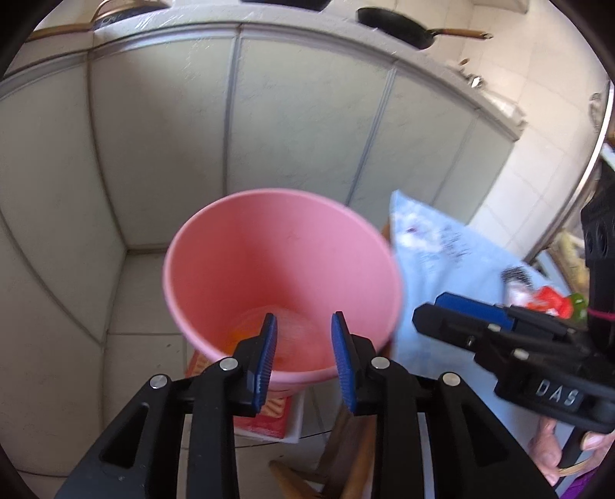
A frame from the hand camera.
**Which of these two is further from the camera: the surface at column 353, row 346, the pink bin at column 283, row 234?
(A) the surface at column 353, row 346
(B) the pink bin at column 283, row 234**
(B) the pink bin at column 283, row 234

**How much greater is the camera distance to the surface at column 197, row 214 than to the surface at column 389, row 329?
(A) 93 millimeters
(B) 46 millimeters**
(B) 46 millimeters

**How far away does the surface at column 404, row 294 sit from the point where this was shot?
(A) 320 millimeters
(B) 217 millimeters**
(B) 217 millimeters

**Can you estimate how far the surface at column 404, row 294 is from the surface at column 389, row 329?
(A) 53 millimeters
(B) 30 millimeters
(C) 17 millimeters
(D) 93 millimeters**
(A) 53 millimeters

